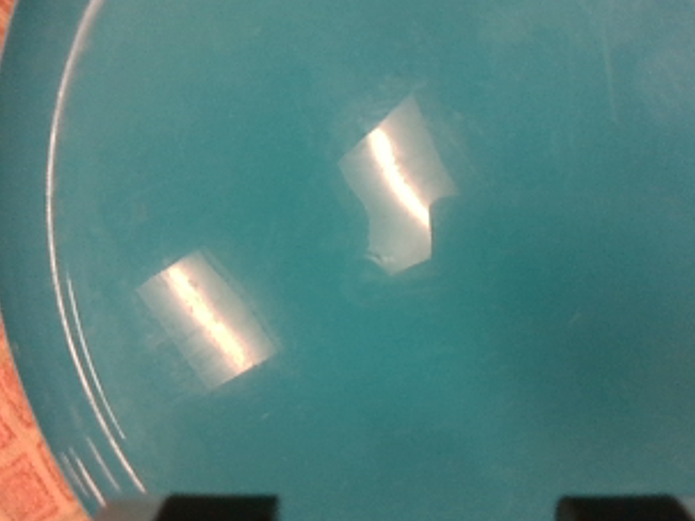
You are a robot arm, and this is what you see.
The spot at x=276, y=483 sits 14 centimeters from the camera.
The spot at x=99, y=81 has a depth from the camera of 14 centimeters.
The camera depth at the spot at x=471, y=258 is 11 centimeters.
Comparing how far the spot at x=682, y=159 and the spot at x=248, y=219 are from the camera, the nearer is the spot at x=682, y=159.
From where the picture was taken, the spot at x=551, y=148 is about 11 centimeters away.
Between the spot at x=471, y=258 and the spot at x=99, y=81, the distance is 8 centimeters.
Measured from the camera, the spot at x=427, y=297 is 12 centimeters away.
